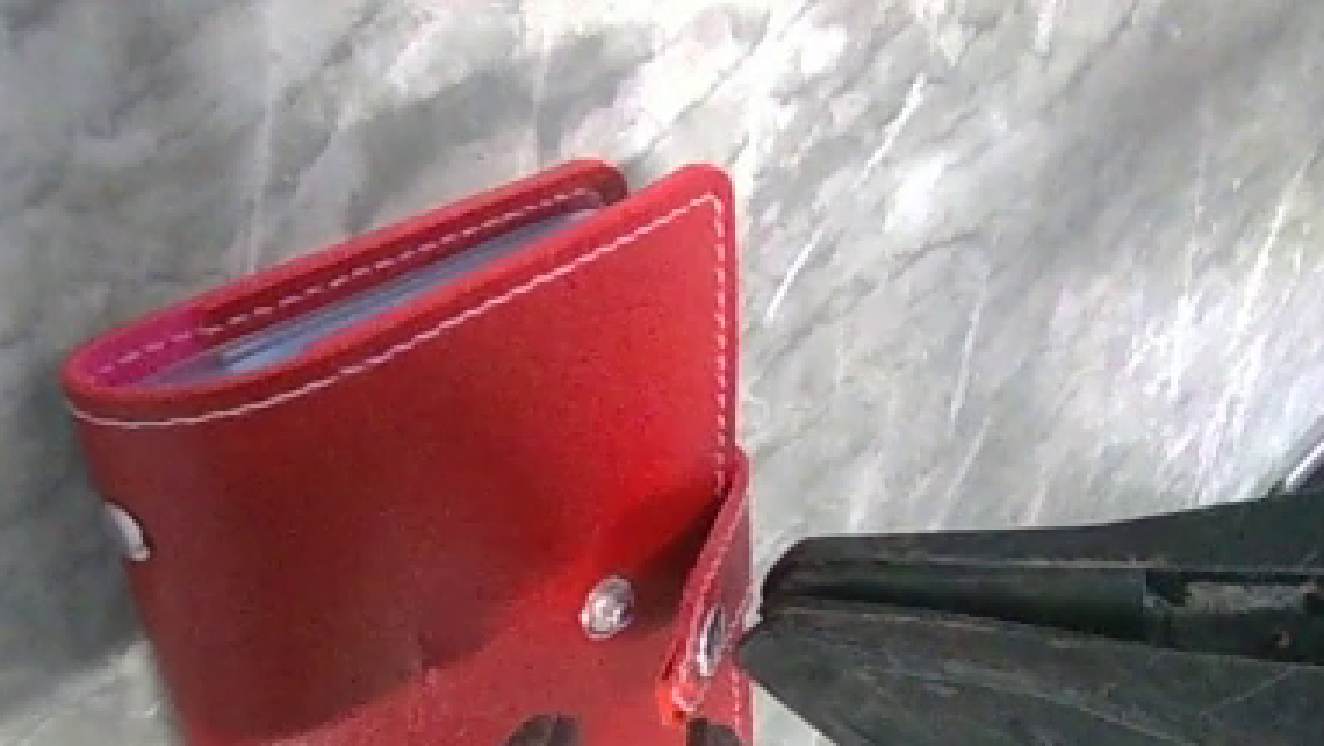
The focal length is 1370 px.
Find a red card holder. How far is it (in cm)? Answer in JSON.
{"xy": [419, 468], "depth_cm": 14.1}
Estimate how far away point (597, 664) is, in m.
0.176
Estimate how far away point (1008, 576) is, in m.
0.166
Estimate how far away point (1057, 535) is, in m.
0.169
